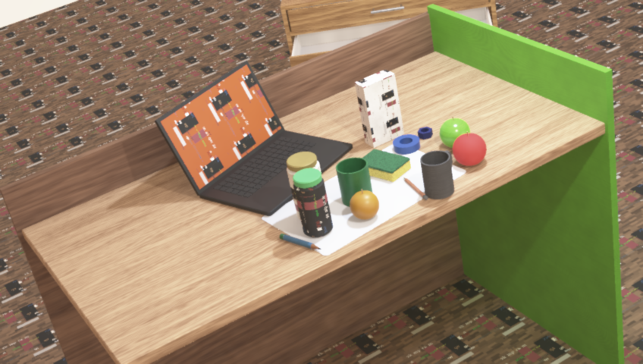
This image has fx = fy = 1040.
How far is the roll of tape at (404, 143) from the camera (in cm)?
253.8
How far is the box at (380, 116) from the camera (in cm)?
259.2
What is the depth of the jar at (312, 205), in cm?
222.9
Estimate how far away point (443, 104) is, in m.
2.654
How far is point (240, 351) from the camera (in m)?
2.975
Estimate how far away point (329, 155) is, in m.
2.502
